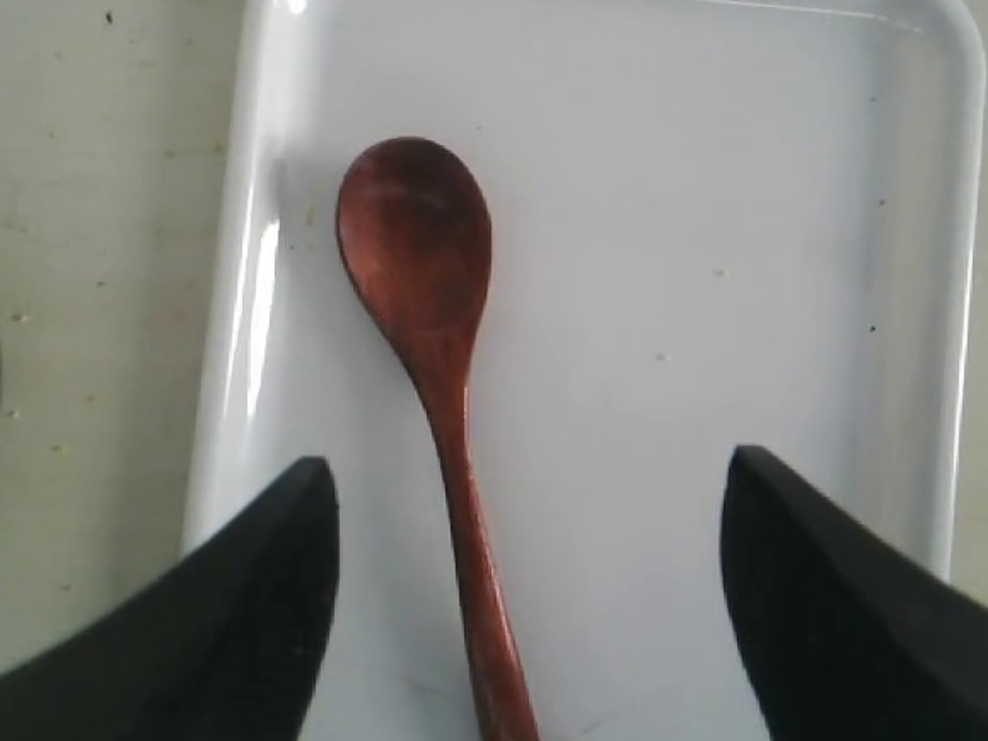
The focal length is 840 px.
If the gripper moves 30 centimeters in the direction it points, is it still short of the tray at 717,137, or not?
no
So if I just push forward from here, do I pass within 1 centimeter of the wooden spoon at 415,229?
no
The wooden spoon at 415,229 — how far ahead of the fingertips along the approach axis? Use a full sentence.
The wooden spoon at 415,229 lies ahead of the gripper tips, along the gripper axis, by 11.9 centimeters.
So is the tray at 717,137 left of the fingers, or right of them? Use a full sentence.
With the gripper as reference, the tray at 717,137 sits to the right.
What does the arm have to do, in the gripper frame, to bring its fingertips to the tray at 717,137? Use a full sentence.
Using the gripper's own axes, the move from the fingertips to the tray at 717,137 is 5.6 centimeters right, 3.0 centimeters up and 14.4 centimeters forward.
